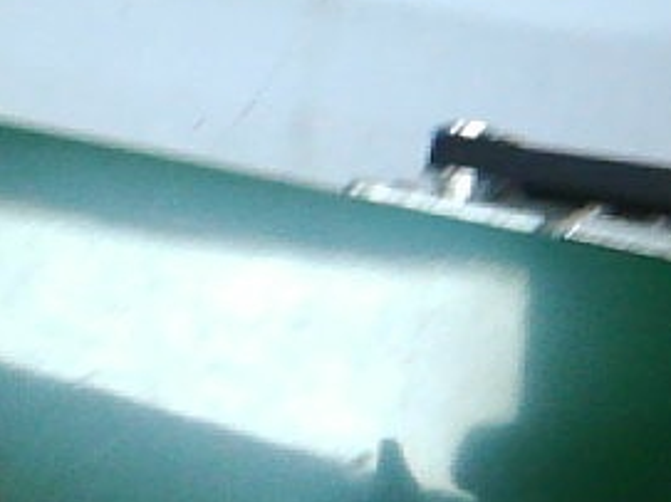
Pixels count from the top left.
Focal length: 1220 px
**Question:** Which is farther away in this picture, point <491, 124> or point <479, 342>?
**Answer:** point <491, 124>

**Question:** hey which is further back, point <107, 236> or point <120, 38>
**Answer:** point <120, 38>

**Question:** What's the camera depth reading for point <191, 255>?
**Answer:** about 11.0 inches

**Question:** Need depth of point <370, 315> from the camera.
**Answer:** about 10.7 inches

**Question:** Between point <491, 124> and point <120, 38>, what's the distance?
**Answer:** about 4.5 inches

